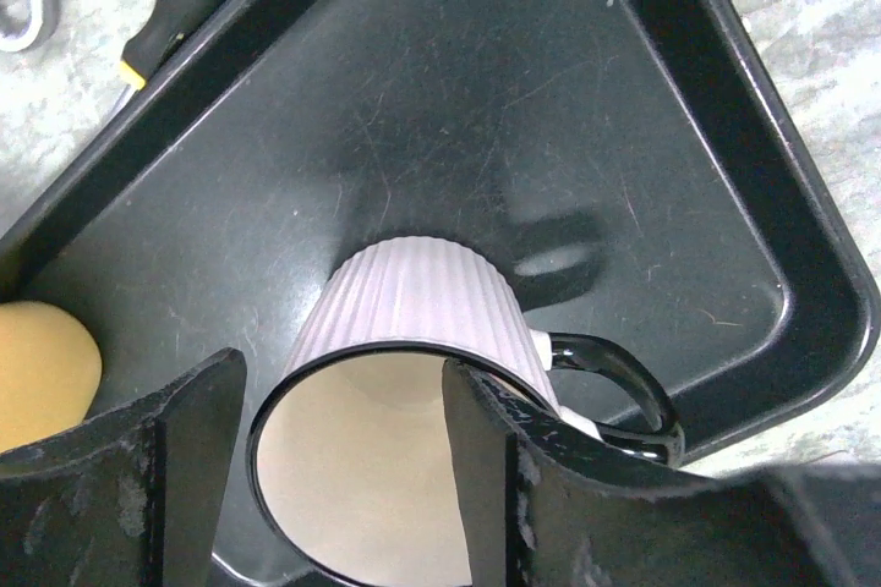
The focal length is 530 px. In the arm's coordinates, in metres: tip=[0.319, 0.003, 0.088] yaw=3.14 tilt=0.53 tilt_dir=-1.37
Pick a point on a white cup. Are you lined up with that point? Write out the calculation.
White cup: pixel (351, 476)
Going straight down, the gripper lands at: (371, 272)
Gap right in the image ≈ 0.001 m
Gap up in the image ≈ -0.051 m
Image right, in the arm's axes = (cos(yaw), sin(yaw)) = (cos(3.14), sin(3.14)) = (-1.000, 0.002)
Image up, in the arm's axes = (-sin(yaw), cos(yaw)) = (-0.002, -1.000)
Move = gap right · image right + gap up · image up = 0.001 · (-1.000, 0.002) + (-0.051) · (-0.002, -1.000) = (-0.001, 0.051) m
New position = tip + move = (0.319, 0.003) + (-0.001, 0.051) = (0.318, 0.054) m
Distance to move = √((-0.001)² + 0.051²) = 0.051 m
Lined up (within 0.02 m)? 0.051 ≥ 0.02, so no
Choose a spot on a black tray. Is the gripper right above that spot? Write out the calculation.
Black tray: pixel (553, 131)
Going straight down, the gripper lands at: (371, 272)
Gap right in the image ≈ 0.066 m
Gap up in the image ≈ 0.058 m
Image right, in the arm's axes = (cos(yaw), sin(yaw)) = (cos(3.14), sin(3.14)) = (-1.000, 0.002)
Image up, in the arm's axes = (-sin(yaw), cos(yaw)) = (-0.002, -1.000)
Move = gap right · image right + gap up · image up = 0.066 · (-1.000, 0.002) + 0.058 · (-0.002, -1.000) = (-0.066, -0.058) m
New position = tip + move = (0.319, 0.003) + (-0.066, -0.058) = (0.253, -0.055) m
Distance to move = √((-0.066)² + (-0.058)²) = 0.088 m
Lined up (within 0.02 m)? 0.088 ≥ 0.02, so no
